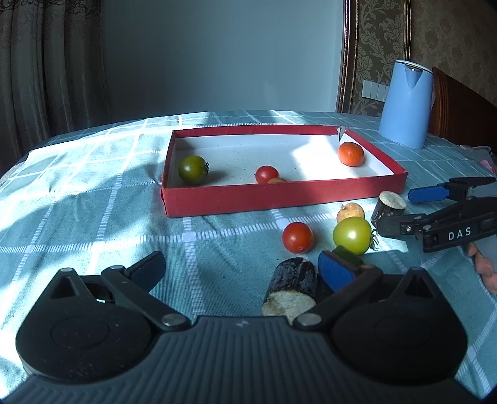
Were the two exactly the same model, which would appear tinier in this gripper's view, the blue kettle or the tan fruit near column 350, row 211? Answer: The blue kettle
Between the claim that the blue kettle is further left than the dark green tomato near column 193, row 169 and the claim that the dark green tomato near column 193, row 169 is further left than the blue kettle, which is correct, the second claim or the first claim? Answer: The second claim
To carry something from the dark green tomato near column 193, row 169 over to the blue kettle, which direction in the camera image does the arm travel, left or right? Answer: Right
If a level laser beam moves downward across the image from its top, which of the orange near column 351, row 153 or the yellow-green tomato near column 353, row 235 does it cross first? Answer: The orange
